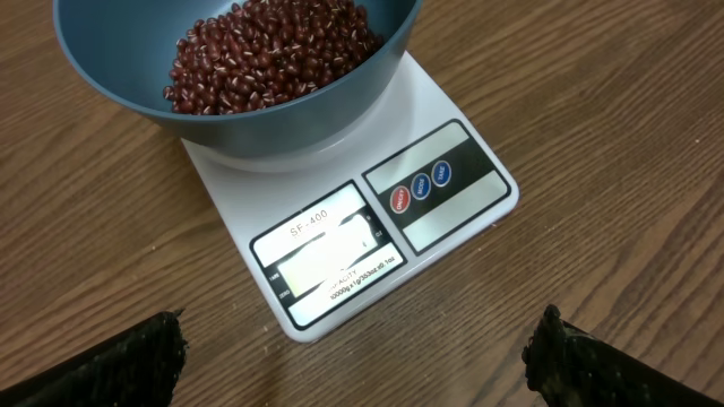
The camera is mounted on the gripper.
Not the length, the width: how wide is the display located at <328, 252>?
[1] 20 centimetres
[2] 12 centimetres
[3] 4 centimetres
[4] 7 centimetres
[4]
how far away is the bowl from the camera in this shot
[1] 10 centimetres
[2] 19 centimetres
[2]
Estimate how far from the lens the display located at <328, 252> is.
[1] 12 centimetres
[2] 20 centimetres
[2]
